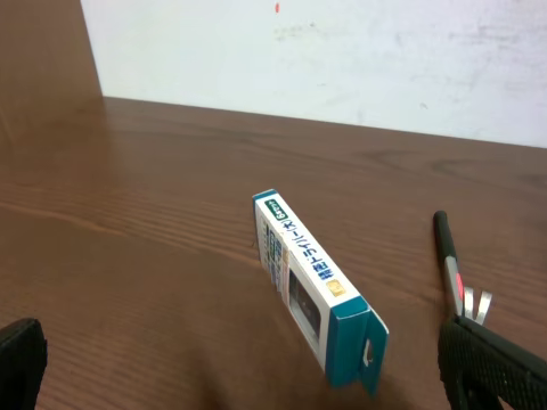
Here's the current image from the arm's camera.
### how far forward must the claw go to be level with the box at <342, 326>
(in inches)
3.4 inches

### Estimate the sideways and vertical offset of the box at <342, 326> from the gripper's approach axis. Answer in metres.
Right 0.050 metres / down 0.080 metres

